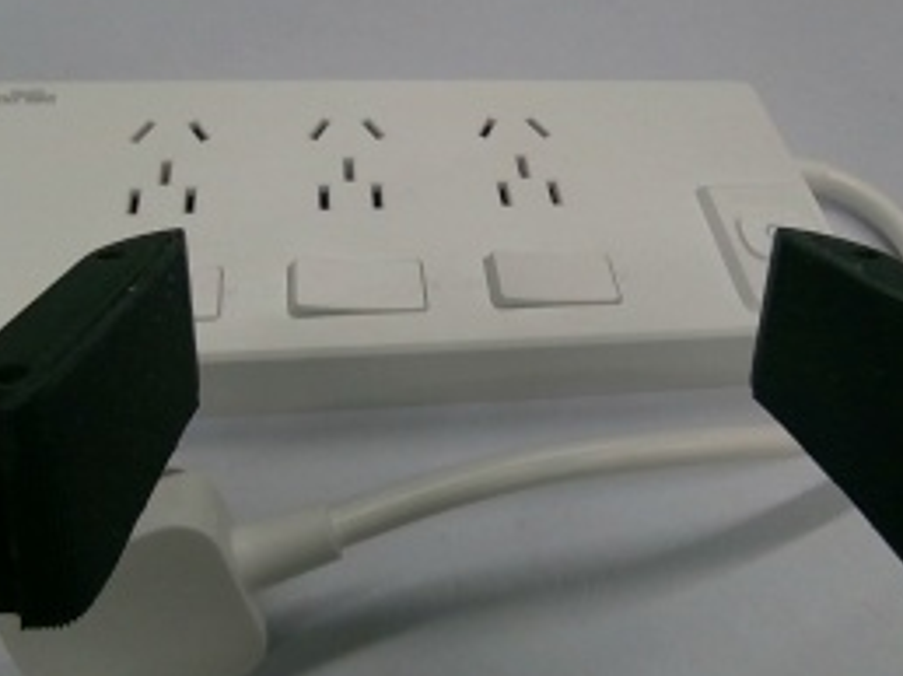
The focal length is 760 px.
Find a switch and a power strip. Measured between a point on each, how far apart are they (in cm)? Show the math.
Switch: at (537, 278), depth ≈ 17.2 cm
Power strip: at (474, 239), depth ≈ 18.0 cm
Gap in the image plane ≈ 1.6 cm
Depth gap = 18.0 − 17.2 = 0.8 cm
Straight-line distance = √(gap in the image plane² + depth gap²) = √(1.6² + 0.8²) = 1.8 cm
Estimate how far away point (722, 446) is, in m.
0.163
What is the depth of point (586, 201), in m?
0.190
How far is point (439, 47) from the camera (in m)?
0.263
